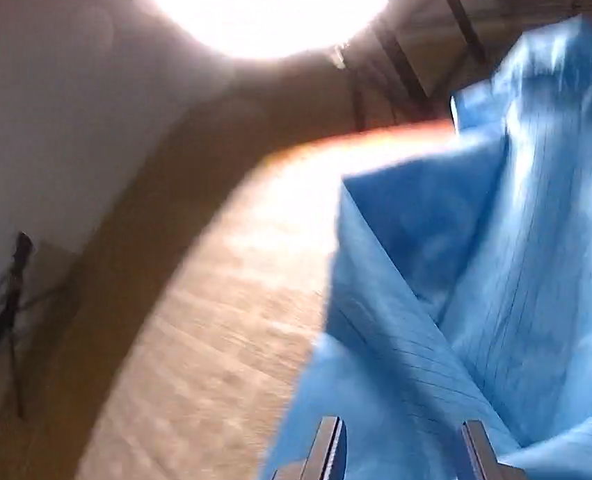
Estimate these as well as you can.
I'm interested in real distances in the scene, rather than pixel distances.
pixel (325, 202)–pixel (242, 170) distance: 1.16 m
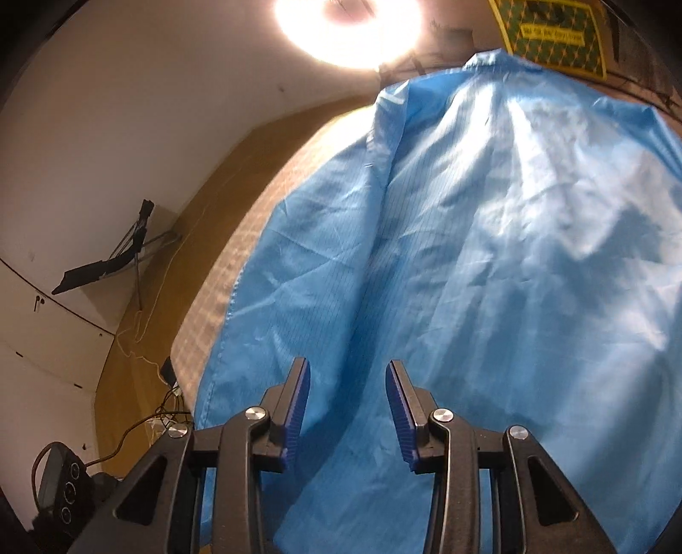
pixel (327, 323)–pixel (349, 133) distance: 0.40 m
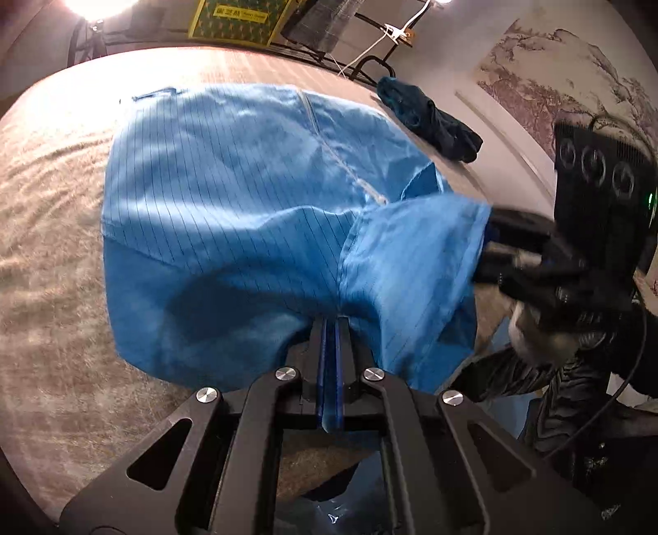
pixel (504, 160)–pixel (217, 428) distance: 1.45 m
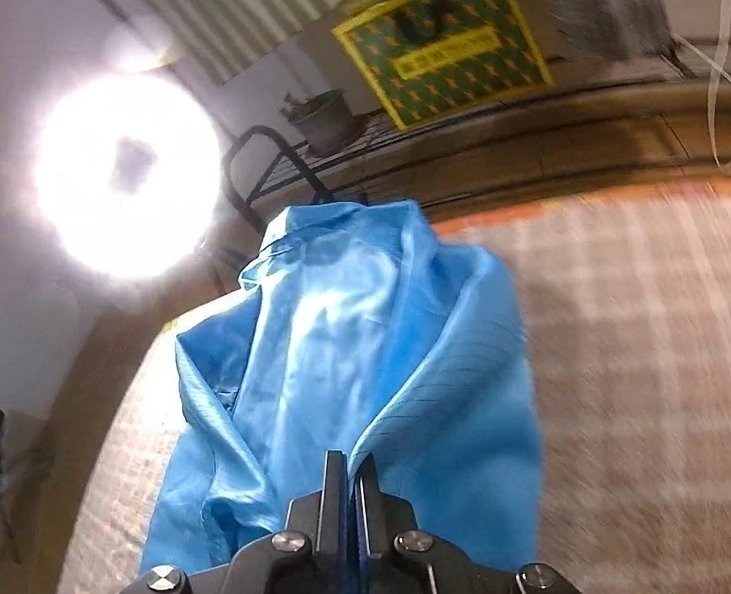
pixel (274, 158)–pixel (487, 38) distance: 0.76 m
